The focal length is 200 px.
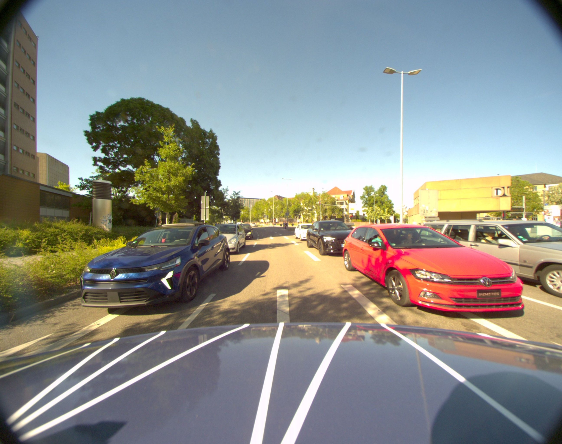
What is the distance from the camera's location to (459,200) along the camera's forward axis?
93.8 feet

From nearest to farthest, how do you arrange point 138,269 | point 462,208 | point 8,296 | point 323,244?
point 138,269, point 8,296, point 323,244, point 462,208

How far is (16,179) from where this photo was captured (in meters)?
15.2

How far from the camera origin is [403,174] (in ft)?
45.6

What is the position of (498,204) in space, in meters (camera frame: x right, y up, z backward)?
(29.35, 2.67, -26.77)

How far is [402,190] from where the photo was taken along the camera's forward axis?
45.7 ft

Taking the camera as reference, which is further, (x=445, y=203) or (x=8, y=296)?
(x=445, y=203)

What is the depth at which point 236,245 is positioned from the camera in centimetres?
998

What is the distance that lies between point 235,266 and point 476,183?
3602 cm

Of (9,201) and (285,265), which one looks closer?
(285,265)

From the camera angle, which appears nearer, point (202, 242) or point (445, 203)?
point (202, 242)

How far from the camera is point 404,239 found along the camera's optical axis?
445 cm

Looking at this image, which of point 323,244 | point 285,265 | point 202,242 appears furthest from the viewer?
point 323,244

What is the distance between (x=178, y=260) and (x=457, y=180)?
37.7m

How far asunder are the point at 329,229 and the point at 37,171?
5842 centimetres

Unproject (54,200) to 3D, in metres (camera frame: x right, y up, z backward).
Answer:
(-23.16, 2.37, -20.10)

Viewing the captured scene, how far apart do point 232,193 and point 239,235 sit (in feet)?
77.0

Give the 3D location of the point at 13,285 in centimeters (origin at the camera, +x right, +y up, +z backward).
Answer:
(-515, -117, -379)

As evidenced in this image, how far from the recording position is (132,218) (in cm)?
3415

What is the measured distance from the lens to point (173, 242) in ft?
18.3

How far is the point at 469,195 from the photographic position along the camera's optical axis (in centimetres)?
2812

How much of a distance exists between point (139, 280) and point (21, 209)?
22332mm

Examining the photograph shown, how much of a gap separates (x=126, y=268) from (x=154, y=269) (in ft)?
1.35
